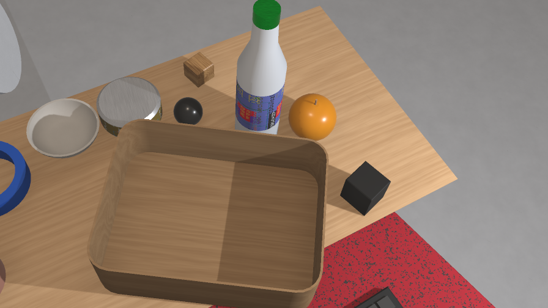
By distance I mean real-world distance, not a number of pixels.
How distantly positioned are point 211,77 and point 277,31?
0.768 feet

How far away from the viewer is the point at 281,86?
719mm

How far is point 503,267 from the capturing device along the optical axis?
177.0 centimetres

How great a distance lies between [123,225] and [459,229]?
4.387 ft

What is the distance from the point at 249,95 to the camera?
2.354ft

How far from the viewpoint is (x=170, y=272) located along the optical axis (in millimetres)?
707

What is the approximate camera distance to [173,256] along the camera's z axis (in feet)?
2.354

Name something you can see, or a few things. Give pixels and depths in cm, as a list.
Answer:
- cube (199, 69): 83.5 cm
- bottle (261, 73): 68.4 cm
- bin (211, 216): 74.9 cm
- bowl (63, 128): 80.0 cm

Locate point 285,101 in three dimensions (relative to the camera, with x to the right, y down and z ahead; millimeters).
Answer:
(17, -76, 856)

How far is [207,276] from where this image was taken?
70.8 centimetres

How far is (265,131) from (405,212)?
3.803ft

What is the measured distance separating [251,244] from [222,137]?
0.451 feet

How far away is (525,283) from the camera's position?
5.736ft

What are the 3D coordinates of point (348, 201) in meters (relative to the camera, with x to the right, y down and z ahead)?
(0.097, 0.062, 0.774)

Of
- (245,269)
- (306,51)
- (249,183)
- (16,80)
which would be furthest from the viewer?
(306,51)

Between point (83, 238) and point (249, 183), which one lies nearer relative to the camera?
point (83, 238)

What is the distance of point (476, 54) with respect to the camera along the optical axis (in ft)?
7.255

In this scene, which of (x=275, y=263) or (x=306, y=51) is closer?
(x=275, y=263)
